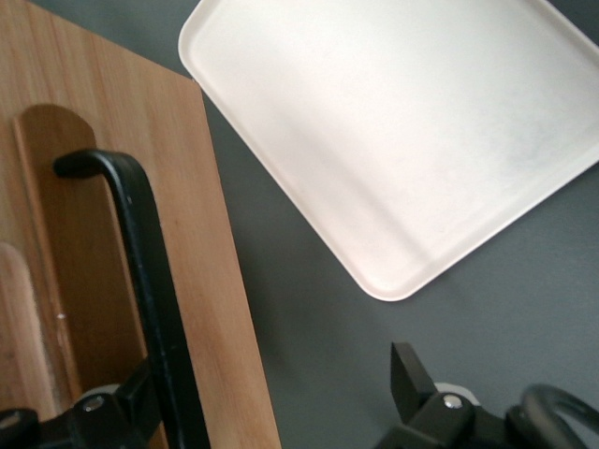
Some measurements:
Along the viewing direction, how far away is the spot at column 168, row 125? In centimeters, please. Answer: I'd say 21.1 cm.
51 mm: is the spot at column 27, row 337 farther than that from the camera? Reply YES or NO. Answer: YES
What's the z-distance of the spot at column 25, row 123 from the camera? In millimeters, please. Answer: Estimated at 130 mm.
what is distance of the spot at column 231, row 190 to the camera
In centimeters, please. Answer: I'd say 41.5 cm.
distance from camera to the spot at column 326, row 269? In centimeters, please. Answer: The camera is 38.1 cm from the spot at column 326, row 269.
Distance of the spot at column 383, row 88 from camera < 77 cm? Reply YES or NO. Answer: YES
